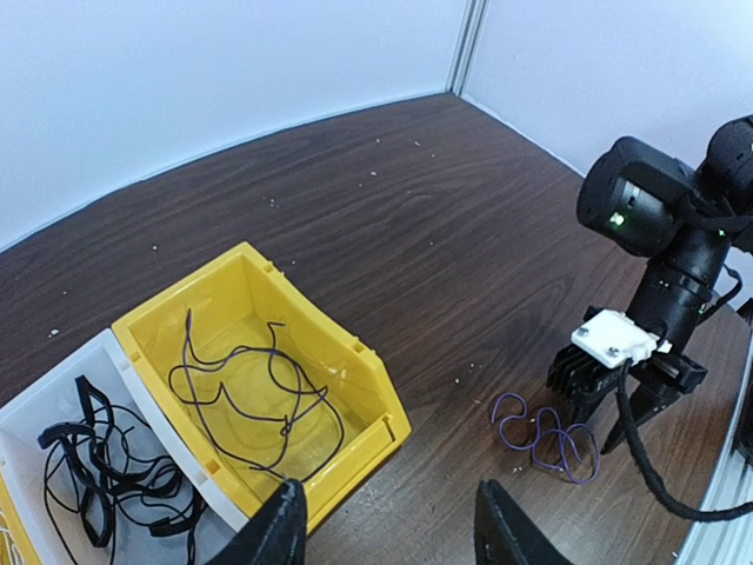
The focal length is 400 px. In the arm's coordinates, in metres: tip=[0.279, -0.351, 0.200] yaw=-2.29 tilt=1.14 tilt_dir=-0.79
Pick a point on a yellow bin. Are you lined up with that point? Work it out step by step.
Yellow bin: at (366, 452)
Spot straight below the gripper: (347, 547)
Error right in the picture ≈ 0.007 m
Error up in the picture ≈ 0.060 m
Picture right, in the arm's axes = (cos(yaw), sin(yaw)) = (cos(-2.29), sin(-2.29)) = (-0.659, -0.752)
Picture up, in the arm's axes = (-sin(yaw), cos(yaw)) = (0.752, -0.659)
Move = error right × picture right + error up × picture up = 0.007 × (-0.659, -0.752) + 0.060 × (0.752, -0.659) = (0.041, -0.045) m
Goal = tip + move = (0.279, -0.351) + (0.041, -0.045) = (0.320, -0.396) m
Length of the move = √(0.041² + (-0.045)²) = 0.061 m
Lined up (within 0.02 m)? 0.061 ≥ 0.02, so no
